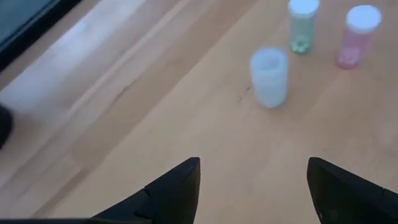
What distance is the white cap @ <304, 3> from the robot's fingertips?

I estimate 0.187 m.

